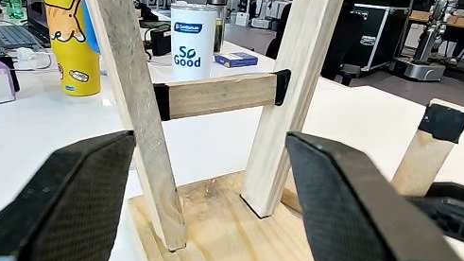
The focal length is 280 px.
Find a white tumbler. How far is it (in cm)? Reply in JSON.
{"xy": [194, 21], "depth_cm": 50.6}
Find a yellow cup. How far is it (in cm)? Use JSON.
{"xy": [78, 60], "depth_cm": 51.6}
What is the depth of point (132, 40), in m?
0.16
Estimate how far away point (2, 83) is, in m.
0.48
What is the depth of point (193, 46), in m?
0.53
